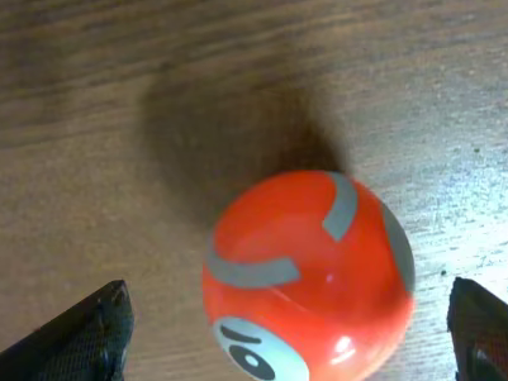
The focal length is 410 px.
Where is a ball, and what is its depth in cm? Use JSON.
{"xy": [307, 272], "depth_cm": 9.3}
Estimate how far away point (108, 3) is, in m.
0.125
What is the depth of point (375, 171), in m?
0.142
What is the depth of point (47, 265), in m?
0.159
